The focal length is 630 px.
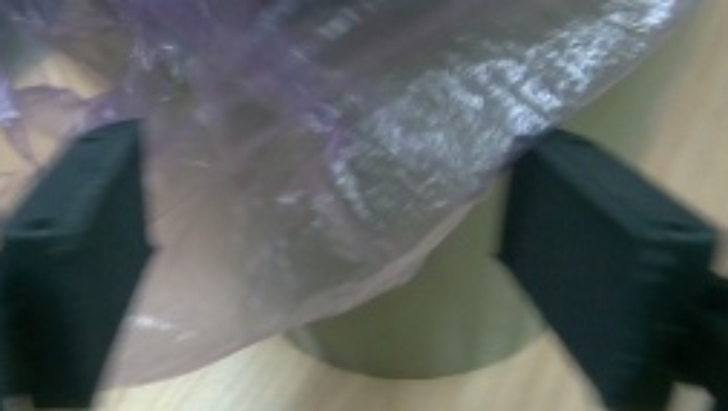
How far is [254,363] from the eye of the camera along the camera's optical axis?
257 mm

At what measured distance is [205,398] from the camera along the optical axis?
0.818 ft

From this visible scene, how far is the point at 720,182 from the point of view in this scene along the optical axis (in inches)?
11.35

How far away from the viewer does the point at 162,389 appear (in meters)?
0.254

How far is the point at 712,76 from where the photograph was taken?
1.083 ft

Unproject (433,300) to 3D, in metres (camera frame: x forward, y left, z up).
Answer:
(0.201, -0.020, -0.029)

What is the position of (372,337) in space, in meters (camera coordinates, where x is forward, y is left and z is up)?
(0.224, -0.002, -0.046)

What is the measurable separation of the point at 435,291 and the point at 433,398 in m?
0.062

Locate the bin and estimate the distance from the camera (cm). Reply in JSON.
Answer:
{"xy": [430, 317], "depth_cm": 21.0}

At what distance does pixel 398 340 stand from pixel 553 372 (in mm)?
61

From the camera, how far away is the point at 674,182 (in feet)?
0.954

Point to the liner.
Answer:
(243, 30)

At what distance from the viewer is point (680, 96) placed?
0.323 metres

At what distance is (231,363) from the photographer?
0.845ft
